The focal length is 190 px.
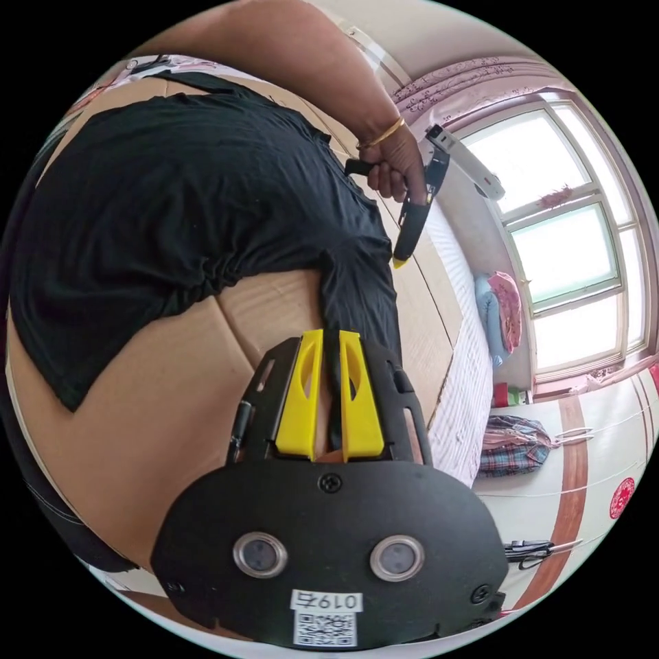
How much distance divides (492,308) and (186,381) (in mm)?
1928

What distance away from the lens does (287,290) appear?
244 mm

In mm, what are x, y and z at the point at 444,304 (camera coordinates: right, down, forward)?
(438, -114, 664)

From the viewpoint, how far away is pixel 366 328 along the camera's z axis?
0.321 meters

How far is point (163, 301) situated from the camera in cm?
13.6

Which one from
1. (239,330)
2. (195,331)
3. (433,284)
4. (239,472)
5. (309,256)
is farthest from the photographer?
(433,284)

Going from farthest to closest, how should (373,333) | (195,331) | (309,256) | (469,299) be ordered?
(469,299) → (373,333) → (309,256) → (195,331)

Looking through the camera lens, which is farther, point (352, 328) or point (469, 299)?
point (469, 299)

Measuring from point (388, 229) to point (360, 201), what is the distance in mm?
128

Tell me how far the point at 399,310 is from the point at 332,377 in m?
0.257

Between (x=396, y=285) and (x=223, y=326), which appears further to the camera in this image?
(x=396, y=285)

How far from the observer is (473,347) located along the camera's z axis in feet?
3.198

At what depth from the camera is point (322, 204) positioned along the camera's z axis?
0.324m

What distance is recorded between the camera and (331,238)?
0.314 m

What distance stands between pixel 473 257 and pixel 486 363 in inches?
47.29

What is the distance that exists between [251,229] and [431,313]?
538 mm

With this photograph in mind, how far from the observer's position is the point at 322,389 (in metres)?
0.239

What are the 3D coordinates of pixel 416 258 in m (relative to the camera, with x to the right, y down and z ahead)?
(0.283, -0.250, 0.574)

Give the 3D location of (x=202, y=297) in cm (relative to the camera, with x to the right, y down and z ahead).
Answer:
(-12.4, -3.5, 16.0)

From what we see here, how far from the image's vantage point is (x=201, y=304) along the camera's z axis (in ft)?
0.570

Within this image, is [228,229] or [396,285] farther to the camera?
[396,285]

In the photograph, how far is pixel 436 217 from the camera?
1152mm

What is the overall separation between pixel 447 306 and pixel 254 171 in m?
0.762
